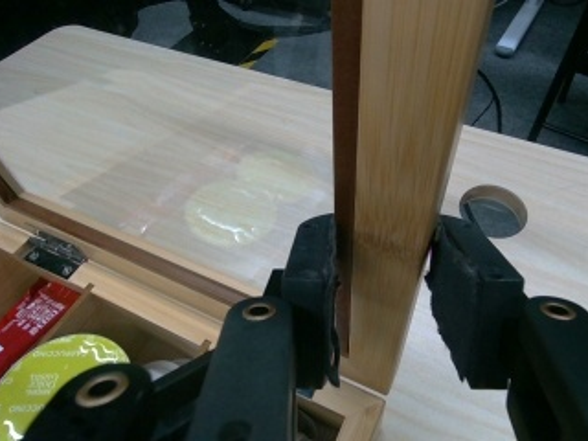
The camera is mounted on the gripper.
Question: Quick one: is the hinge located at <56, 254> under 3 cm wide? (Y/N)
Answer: Y

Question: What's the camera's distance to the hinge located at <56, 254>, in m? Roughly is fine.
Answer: The camera is 0.21 m from the hinge located at <56, 254>.

